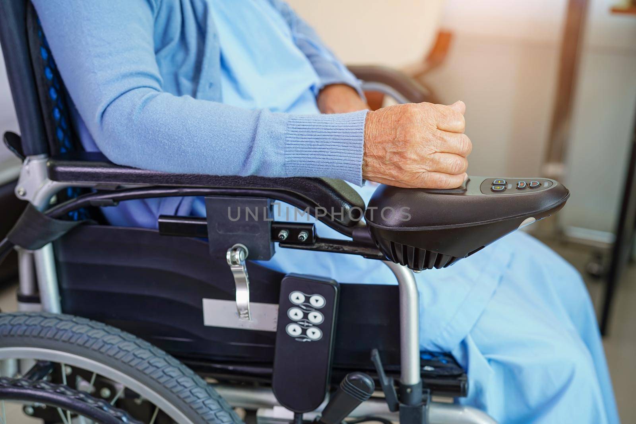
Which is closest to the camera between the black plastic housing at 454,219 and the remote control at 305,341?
black plastic housing

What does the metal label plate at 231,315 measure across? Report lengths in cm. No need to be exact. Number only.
3

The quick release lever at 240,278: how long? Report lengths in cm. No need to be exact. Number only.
8

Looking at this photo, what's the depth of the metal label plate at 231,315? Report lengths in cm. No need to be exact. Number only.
91

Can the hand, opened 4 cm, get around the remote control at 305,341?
no

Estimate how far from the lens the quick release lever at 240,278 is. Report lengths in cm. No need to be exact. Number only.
83

